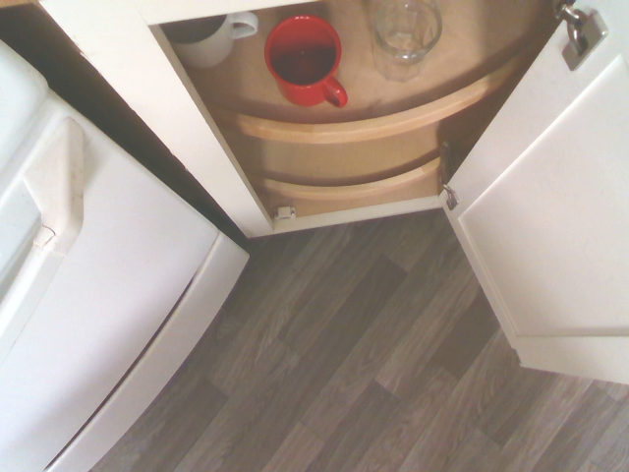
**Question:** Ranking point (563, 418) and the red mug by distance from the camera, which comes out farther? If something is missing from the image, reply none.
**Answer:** point (563, 418)

